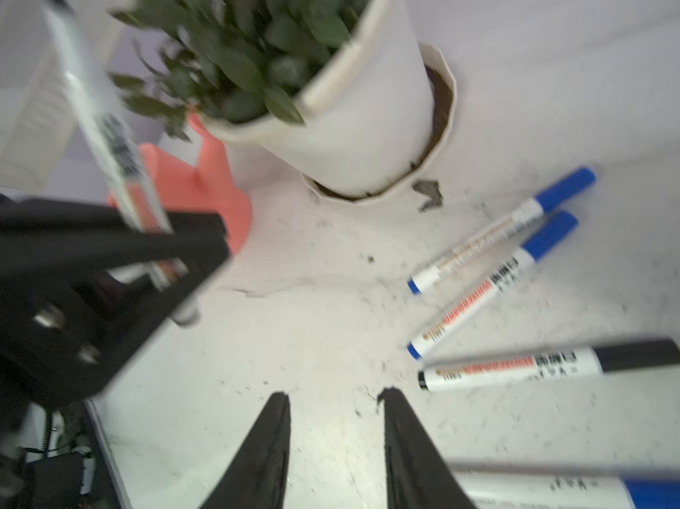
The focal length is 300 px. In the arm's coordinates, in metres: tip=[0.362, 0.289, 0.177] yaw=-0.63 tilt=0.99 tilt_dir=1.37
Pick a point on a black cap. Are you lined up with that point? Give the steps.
Black cap: pixel (639, 355)
Going straight down, the gripper lands at: (440, 383)
Offset right in the picture ≈ 0.106 m
Offset up in the picture ≈ 0.014 m
Picture right, in the arm's axes = (cos(yaw), sin(yaw)) = (cos(-0.63), sin(-0.63)) = (0.808, -0.589)
Picture up, in the arm's axes = (-sin(yaw), cos(yaw)) = (0.589, 0.808)
Move = offset right × picture right + offset up × picture up = 0.106 × (0.808, -0.589) + 0.014 × (0.589, 0.808) = (0.094, -0.051) m
Target = tip + move = (0.362, 0.289) + (0.094, -0.051) = (0.456, 0.238) m
Distance to move = √(0.094² + (-0.051)²) = 0.107 m
Lined up (within 0.02 m)? 0.107 ≥ 0.02, so no
